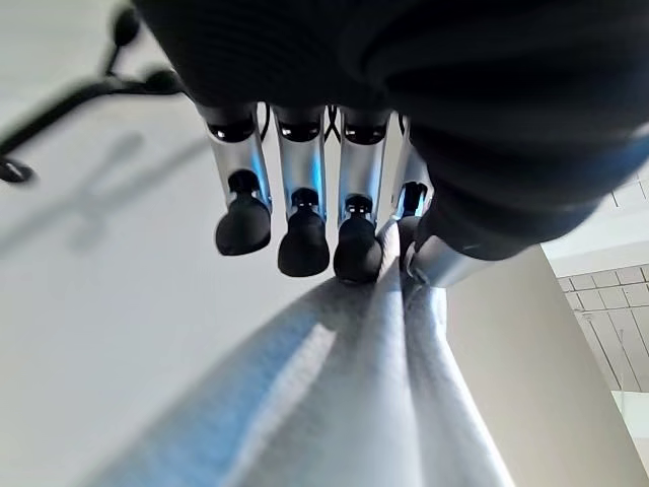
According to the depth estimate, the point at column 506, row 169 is 0.06 m from the camera.
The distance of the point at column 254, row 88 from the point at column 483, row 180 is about 0.05 m.
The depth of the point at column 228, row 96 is 0.08 m.
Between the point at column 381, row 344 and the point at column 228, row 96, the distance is 0.08 m.
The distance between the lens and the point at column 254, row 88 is 0.07 m.
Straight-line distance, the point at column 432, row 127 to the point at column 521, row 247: 0.04 m.
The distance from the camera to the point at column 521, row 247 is 0.07 m.
